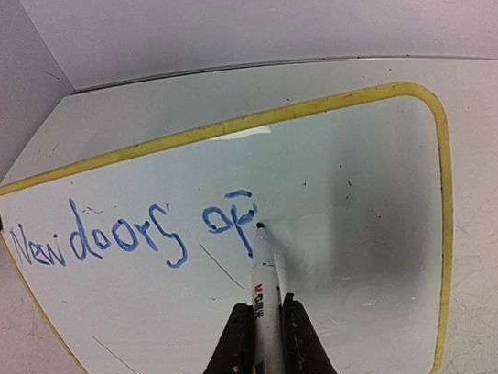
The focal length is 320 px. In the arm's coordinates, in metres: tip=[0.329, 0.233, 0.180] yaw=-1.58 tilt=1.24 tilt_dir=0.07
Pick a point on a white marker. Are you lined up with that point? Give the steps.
White marker: at (265, 274)
Going straight down, the gripper lands at: (323, 368)
Error right in the image ≈ -0.003 m
Error up in the image ≈ 0.017 m
Image right, in the arm's axes = (cos(yaw), sin(yaw)) = (cos(-1.58), sin(-1.58)) = (-0.009, -1.000)
Image up, in the arm's axes = (-sin(yaw), cos(yaw)) = (1.000, -0.009)
Move = error right * image right + error up * image up = -0.003 * (-0.009, -1.000) + 0.017 * (1.000, -0.009) = (0.017, 0.003) m
Goal = tip + move = (0.329, 0.233) + (0.017, 0.003) = (0.346, 0.236) m
Distance to move = sqrt(0.017^2 + 0.003^2) = 0.017 m
Lined up (within 0.02 m)? 0.017 < 0.02, so yes
